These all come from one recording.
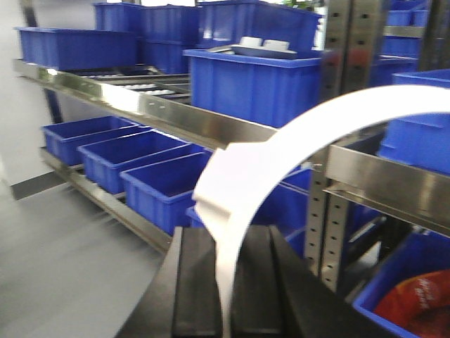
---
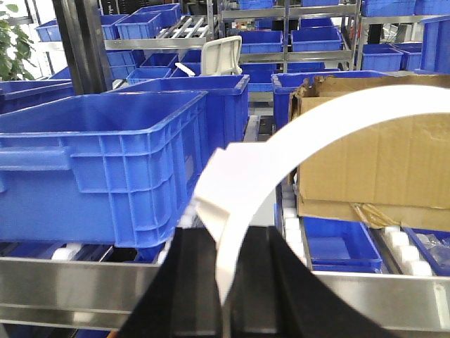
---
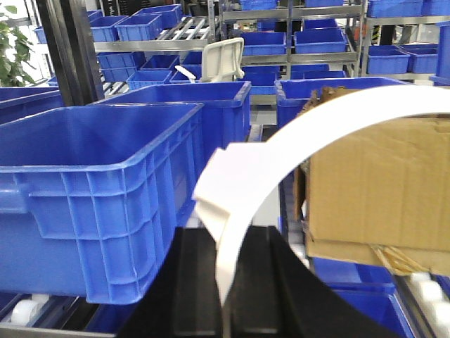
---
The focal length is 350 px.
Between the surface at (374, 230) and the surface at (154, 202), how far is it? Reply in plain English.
Straight-line distance, the surface at (154, 202) to the surface at (374, 230): 0.3 metres.
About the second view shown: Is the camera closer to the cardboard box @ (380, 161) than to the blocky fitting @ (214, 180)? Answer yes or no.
no
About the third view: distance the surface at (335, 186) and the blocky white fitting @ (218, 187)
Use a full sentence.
From the surface at (335, 186) to the blocky white fitting @ (218, 187) it is 0.4 metres.
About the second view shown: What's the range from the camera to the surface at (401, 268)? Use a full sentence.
The surface at (401, 268) is at a depth of 0.5 metres.
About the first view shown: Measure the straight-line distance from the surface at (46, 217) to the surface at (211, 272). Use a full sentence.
The distance from the surface at (46, 217) to the surface at (211, 272) is 2.3 metres.
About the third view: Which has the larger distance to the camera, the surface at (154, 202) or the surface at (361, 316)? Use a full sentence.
Of the pair the surface at (154, 202) and the surface at (361, 316), the one farther out is the surface at (154, 202).
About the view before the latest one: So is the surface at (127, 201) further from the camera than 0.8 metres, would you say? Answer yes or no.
no
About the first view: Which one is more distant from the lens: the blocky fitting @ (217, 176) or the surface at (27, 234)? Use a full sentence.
Of the blocky fitting @ (217, 176) and the surface at (27, 234), the more distant from the viewpoint is the surface at (27, 234).
